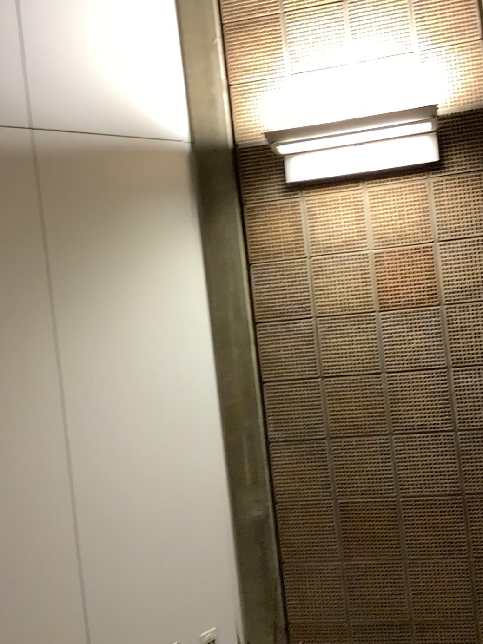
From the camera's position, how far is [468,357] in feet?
9.56

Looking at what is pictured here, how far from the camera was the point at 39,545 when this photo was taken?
2608 mm

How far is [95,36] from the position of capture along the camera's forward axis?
2833mm

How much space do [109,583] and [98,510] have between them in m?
0.27

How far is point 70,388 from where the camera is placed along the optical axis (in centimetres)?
271

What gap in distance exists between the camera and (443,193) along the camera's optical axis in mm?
2906

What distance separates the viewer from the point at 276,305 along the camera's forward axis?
122 inches

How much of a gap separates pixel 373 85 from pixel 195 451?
165cm

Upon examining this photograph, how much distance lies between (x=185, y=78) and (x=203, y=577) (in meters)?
2.06

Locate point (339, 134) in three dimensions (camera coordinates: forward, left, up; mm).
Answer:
(2871, -381, 732)

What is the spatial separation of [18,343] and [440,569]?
1.86 metres

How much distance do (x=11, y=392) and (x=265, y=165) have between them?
1351 mm

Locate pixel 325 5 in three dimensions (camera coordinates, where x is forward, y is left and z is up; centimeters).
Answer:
(297, -34, 128)

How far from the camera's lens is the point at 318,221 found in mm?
3038

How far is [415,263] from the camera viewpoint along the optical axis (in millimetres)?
2948

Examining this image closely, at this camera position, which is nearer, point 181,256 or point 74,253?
point 74,253

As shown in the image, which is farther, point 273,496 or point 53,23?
point 273,496

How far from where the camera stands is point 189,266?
3.07 m

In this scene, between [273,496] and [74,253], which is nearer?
[74,253]

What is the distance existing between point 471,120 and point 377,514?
162 centimetres

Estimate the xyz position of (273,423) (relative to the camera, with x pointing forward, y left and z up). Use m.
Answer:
(3.13, -0.13, -0.43)
